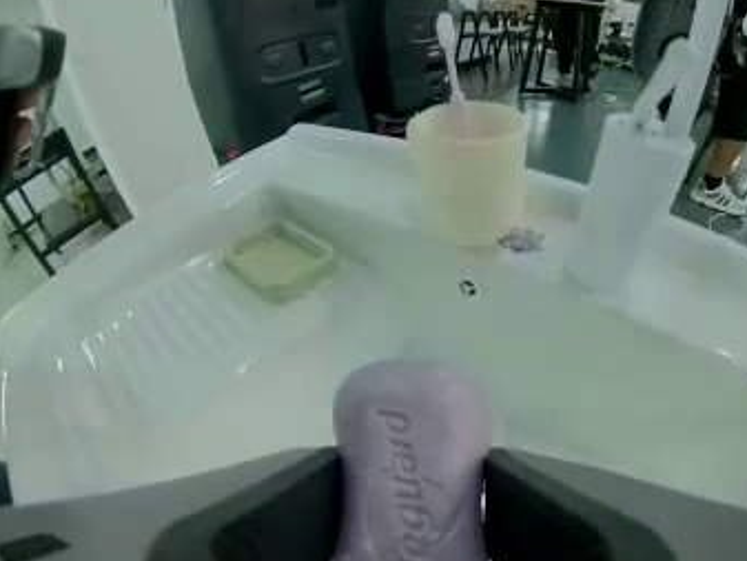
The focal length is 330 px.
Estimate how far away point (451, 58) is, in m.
0.237
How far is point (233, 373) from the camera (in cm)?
26.4
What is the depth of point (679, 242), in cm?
22.5
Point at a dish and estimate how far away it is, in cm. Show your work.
Pixel: (280, 258)
Opposite edges: (247, 283), (315, 237)
Apparent size = √((315 - 247)² + (283 - 237)²) = 82 px
Real size ≈ 8.7 cm
Depth = focal length × real size / apparent size = 330 × 8.7 / 82 = 35.0 cm
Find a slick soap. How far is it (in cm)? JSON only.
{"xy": [408, 486], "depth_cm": 8.1}
